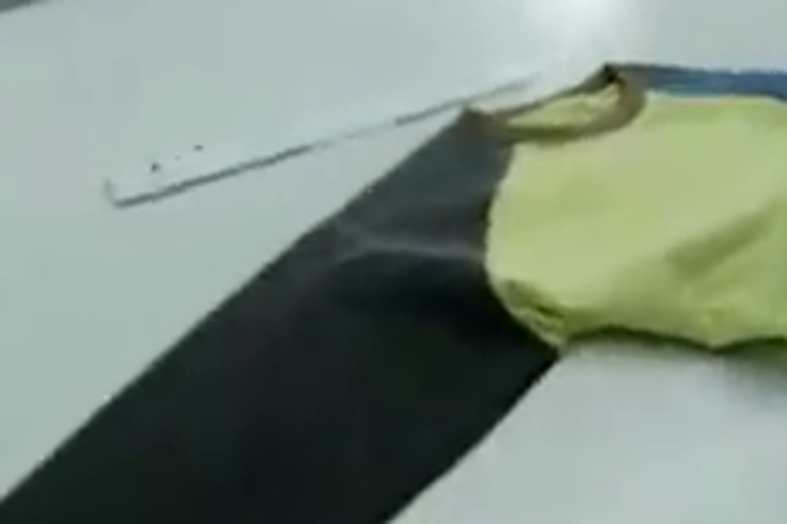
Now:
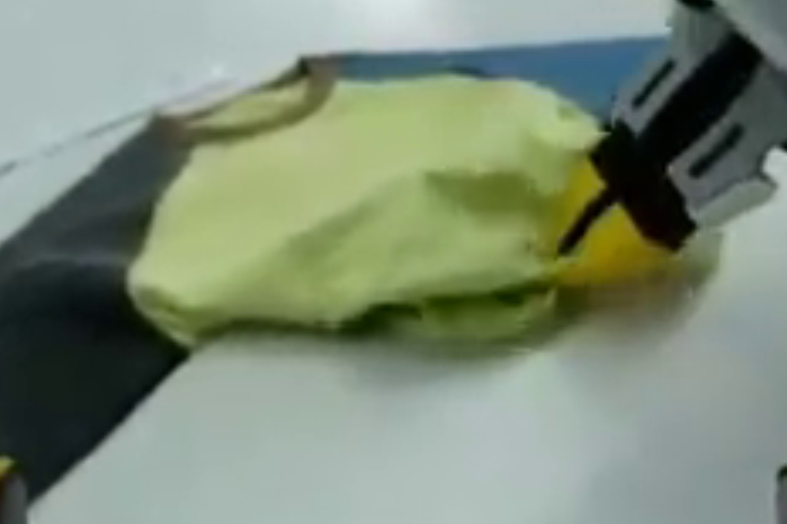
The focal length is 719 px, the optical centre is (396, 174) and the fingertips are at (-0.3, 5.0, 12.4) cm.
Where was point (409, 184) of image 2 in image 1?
out of view
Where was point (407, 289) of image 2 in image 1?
out of view
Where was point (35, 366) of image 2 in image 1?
[389, 355]
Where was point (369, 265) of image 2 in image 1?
[758, 286]
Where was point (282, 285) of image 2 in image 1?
[664, 297]
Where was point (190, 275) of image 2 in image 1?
[563, 276]
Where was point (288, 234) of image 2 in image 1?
[666, 245]
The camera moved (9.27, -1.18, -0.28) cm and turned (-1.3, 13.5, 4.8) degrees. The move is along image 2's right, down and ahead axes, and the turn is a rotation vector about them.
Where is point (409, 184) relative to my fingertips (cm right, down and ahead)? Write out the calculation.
In image 1: out of view, so can't triangulate
Depth by eye ~ 31.2 cm
Right of the camera = (x - centre x) * depth / focal length = (409 - 396) * 31.2 / 719 = 0.6 cm
Down from the camera = (y - centre y) * depth / focal length = (184 - 174) * 31.2 / 719 = 0.4 cm
From the fingertips = (right, down, depth) - fingertips = (0.6, 0.4, 31.2) - (-0.3, 5.0, 12.4) = (0.9, -4.6, 18.8) cm
Between the fingers? no
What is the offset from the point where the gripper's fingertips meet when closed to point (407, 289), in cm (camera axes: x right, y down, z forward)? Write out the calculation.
In image 1: out of view, so can't triangulate
Depth by eye ~ 28.9 cm
Right of the camera = (x - centre x) * depth / focal length = (407 - 396) * 28.9 / 719 = 0.4 cm
Down from the camera = (y - centre y) * depth / focal length = (289 - 174) * 28.9 / 719 = 4.6 cm
From the fingertips = (right, down, depth) - fingertips = (0.4, 4.6, 28.9) - (-0.3, 5.0, 12.4) = (0.7, -0.4, 16.5) cm
Between the fingers? no
